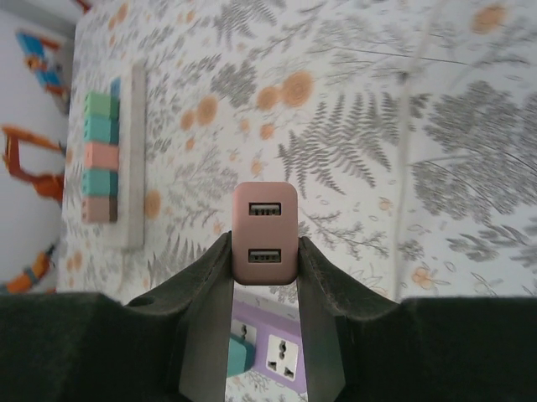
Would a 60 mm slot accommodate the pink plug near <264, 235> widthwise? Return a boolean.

true

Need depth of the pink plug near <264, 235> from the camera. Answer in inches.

The pink plug near <264, 235> sits about 5 in away.

